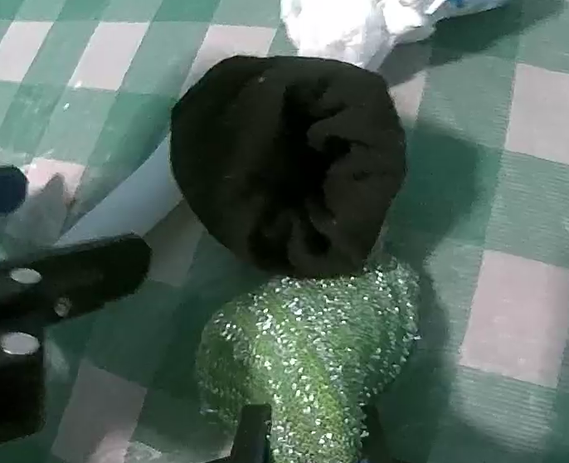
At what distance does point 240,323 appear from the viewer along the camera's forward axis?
4.77 inches

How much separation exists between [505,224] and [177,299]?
0.351ft

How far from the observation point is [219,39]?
0.196 m

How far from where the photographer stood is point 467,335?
5.41 inches

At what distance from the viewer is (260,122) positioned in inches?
4.79

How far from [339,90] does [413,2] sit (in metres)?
0.050

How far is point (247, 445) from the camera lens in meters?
0.095

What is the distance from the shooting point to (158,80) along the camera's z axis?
19.7cm

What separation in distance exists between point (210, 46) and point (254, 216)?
104 millimetres

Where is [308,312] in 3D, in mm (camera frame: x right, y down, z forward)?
(5, 18, 114)

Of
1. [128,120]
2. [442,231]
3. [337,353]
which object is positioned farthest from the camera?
[128,120]

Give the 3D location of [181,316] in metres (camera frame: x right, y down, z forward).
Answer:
(-0.034, 0.027, 0.163)

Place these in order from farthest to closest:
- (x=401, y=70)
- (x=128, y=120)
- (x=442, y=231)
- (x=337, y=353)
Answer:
(x=128, y=120), (x=401, y=70), (x=442, y=231), (x=337, y=353)

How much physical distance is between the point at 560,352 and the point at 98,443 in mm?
148

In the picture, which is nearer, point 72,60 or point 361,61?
point 361,61

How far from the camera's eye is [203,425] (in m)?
0.147

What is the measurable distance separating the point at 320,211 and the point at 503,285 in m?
0.062

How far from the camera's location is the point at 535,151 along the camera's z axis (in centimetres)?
14.9

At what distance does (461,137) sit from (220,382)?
0.106 meters

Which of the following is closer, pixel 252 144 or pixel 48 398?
pixel 252 144

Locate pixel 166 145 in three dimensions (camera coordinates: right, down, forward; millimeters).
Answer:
(-41, -30, 173)

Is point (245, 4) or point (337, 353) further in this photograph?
point (245, 4)

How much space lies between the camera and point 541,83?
0.509 ft
